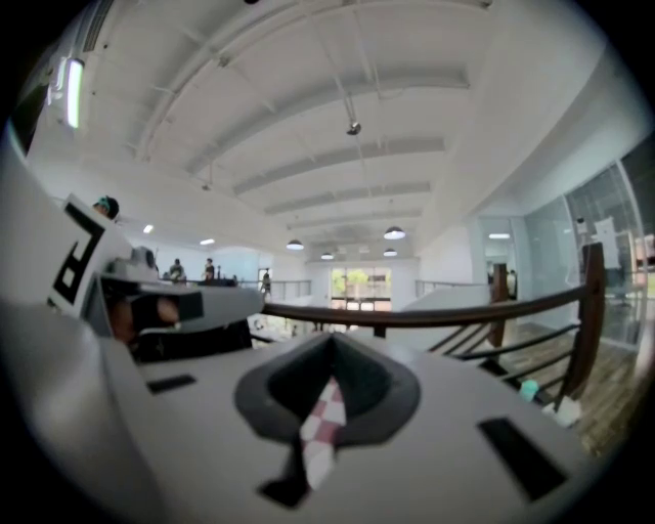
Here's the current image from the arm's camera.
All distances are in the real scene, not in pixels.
Prompt: Tell me the distance between pixel column 201, row 160 and pixel column 400, row 189.
Response: About 5.02 meters.

Prompt: Let me know the depth of pixel column 452, row 238.
Response: About 3.05 meters.

Prompt: Kindly provide the distance between pixel column 334, row 135 and pixel column 447, row 299.
Response: About 3.32 meters.

Prompt: Is pixel column 400, row 189 nearer than 3 meters to the camera or not? (yes/no)
Response: No.

Prompt: Give the depth of pixel column 228, row 148 relative to the camera.
Response: About 2.25 meters.

Prompt: How far is pixel column 201, row 160 from where the picture was taken?
Response: About 2.47 meters.

Prompt: Pixel column 447, row 299 is less than 4 meters from camera, true? (yes/no)
Response: Yes.

